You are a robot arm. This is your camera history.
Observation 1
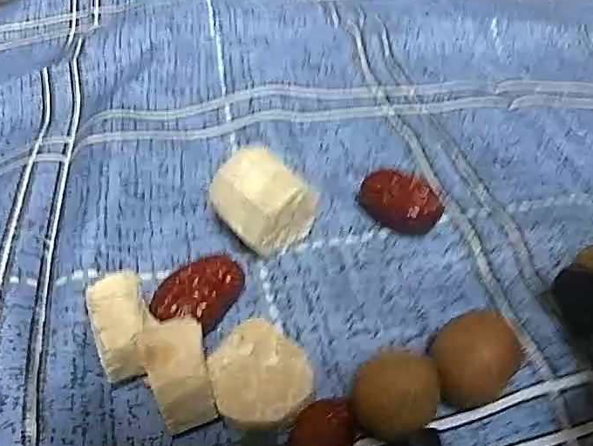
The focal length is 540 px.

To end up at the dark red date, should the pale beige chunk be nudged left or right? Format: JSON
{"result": "right"}

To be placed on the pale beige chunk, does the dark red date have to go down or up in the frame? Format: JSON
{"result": "down"}

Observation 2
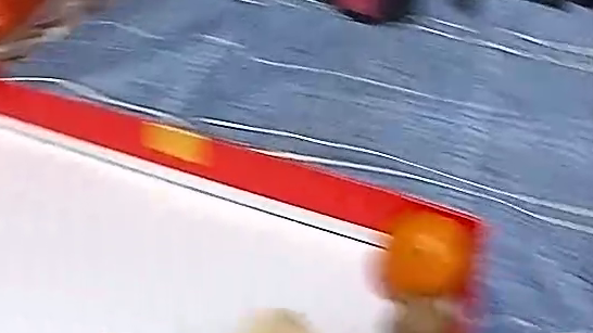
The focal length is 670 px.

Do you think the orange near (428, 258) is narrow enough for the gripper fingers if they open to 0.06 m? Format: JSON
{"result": true}

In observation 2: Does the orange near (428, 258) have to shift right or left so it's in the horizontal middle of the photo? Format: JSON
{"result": "left"}

